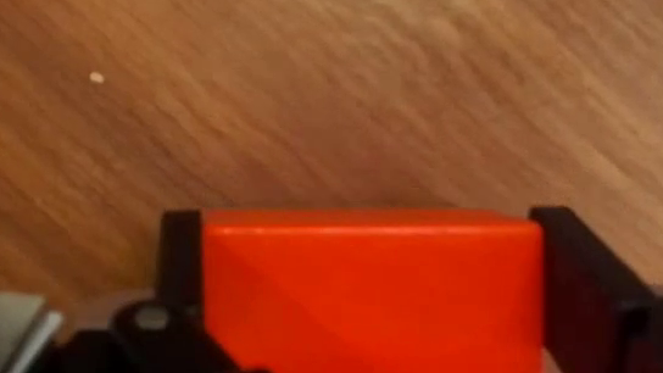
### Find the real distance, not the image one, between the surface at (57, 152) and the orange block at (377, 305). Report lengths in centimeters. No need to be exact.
8

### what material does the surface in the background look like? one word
Wood

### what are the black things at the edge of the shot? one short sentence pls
They look like the gripper's own jaws.

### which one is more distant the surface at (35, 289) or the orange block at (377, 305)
surface at (35, 289)

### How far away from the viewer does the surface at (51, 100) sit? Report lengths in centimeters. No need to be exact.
19

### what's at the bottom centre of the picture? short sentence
It's a bright red-orange rectangular block.

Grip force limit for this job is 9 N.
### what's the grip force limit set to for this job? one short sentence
The grip force limit is 9 N.

